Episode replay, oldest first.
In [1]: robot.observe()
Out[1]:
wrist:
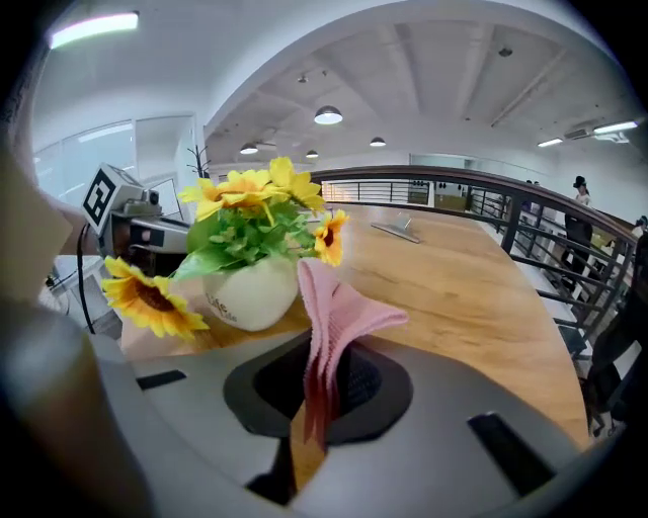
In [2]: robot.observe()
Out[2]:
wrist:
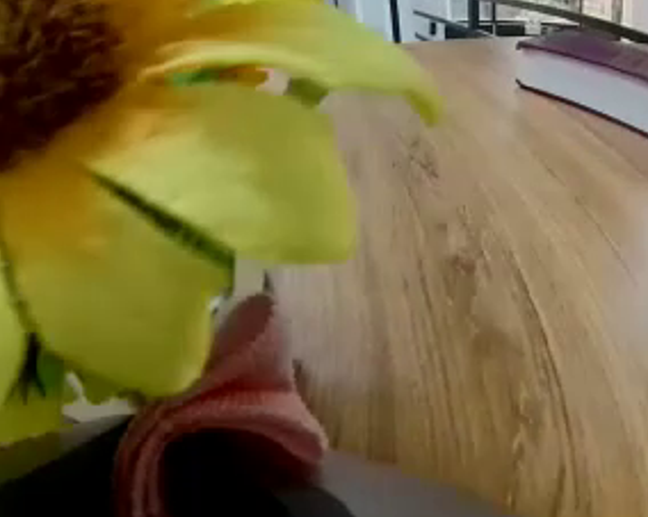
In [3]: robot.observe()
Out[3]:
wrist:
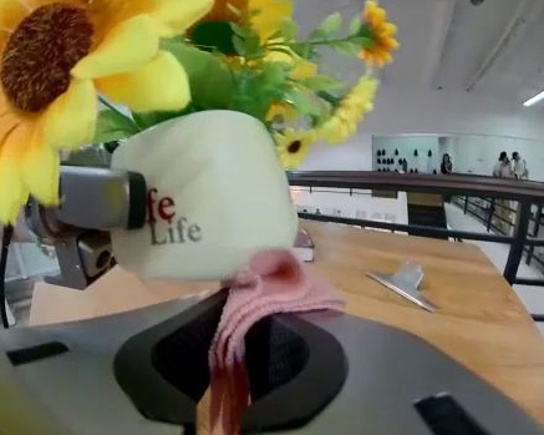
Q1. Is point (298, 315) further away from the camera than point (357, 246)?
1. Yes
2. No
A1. 2.

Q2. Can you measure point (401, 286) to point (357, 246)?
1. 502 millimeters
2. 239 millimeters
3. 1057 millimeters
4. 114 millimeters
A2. 2.

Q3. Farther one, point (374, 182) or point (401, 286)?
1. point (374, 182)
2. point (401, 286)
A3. 1.

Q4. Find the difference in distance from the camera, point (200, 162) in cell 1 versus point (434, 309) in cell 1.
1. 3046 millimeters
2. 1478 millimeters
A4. 2.

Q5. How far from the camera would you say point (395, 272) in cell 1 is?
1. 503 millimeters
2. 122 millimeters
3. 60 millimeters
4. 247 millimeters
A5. 4.

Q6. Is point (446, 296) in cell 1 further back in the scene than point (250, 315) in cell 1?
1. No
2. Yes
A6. 2.

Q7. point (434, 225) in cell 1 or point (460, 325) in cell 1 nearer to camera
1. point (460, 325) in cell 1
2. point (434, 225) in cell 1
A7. 1.

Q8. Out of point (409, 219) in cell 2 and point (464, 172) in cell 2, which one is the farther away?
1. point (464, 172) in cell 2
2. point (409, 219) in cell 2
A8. 1.

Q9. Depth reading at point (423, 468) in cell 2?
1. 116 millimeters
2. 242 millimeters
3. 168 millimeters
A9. 1.

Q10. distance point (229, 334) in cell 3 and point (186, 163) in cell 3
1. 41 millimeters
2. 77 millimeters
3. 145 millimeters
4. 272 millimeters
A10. 2.

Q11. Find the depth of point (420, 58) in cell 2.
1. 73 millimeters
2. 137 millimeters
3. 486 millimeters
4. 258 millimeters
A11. 3.

